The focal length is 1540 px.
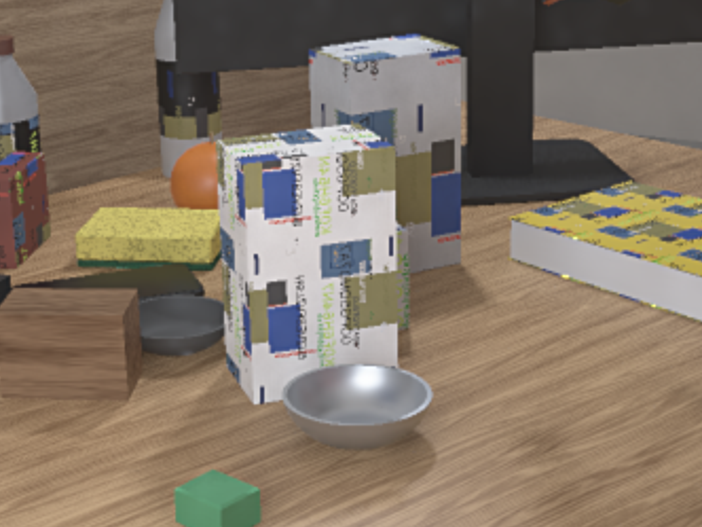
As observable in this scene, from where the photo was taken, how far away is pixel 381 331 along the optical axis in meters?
0.991

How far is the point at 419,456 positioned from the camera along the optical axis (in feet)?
2.984

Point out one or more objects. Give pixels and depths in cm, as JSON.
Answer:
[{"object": "block", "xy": [68, 343], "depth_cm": 97.4}, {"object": "sponge", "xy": [151, 238], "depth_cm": 121.1}, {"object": "bowl", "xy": [356, 403], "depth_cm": 96.1}]

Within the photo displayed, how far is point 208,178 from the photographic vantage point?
1.283 m

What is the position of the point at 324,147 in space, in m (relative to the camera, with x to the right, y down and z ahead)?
(-0.016, -0.072, 0.956)

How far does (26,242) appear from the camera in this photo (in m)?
1.245

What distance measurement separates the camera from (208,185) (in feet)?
4.209

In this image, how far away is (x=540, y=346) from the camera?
1.063 meters

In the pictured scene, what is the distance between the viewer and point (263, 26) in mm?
1361

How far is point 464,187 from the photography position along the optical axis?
1.381 meters
